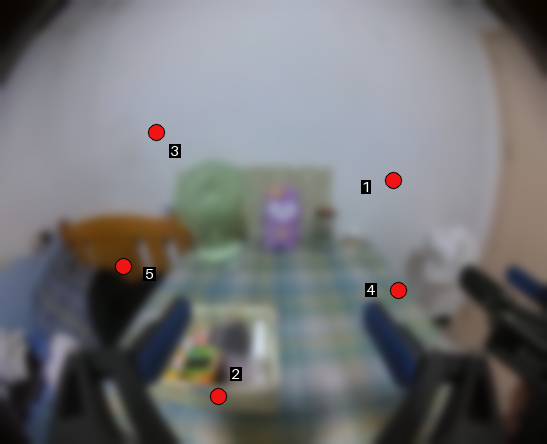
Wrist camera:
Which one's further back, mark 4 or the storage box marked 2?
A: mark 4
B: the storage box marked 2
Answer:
A
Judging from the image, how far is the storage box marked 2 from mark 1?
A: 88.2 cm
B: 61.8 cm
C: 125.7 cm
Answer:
A
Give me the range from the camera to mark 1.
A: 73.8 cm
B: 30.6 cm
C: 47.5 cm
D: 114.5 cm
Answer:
A
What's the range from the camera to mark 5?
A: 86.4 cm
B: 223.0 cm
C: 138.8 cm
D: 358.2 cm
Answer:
A
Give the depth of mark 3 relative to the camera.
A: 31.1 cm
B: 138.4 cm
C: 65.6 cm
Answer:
C
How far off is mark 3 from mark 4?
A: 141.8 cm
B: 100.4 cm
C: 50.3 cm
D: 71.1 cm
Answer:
B
